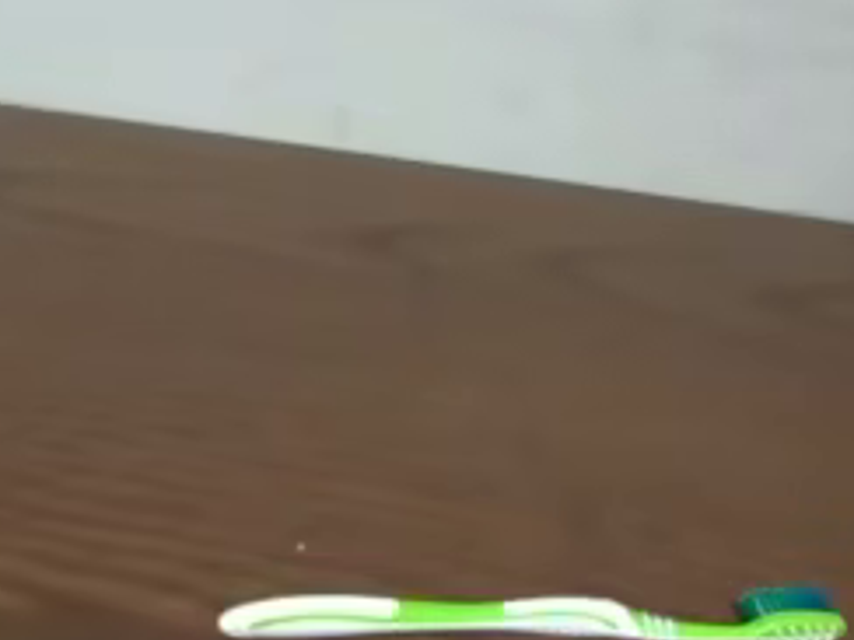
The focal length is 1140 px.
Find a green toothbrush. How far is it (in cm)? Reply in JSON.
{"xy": [792, 620], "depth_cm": 34.8}
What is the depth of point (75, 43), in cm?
58.5
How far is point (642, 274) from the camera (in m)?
0.538
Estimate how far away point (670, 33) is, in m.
0.569
